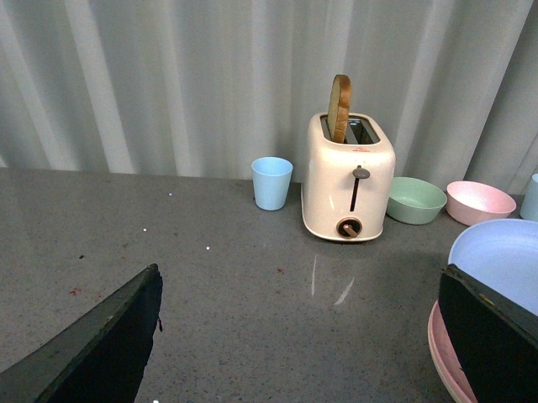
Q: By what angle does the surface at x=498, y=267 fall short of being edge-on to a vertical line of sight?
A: 59°
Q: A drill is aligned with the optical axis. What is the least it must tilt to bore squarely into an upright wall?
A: 31°
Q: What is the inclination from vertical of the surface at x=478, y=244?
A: 27°
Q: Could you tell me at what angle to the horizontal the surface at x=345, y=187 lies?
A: 89°
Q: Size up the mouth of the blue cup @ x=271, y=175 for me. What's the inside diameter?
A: 2.9 in
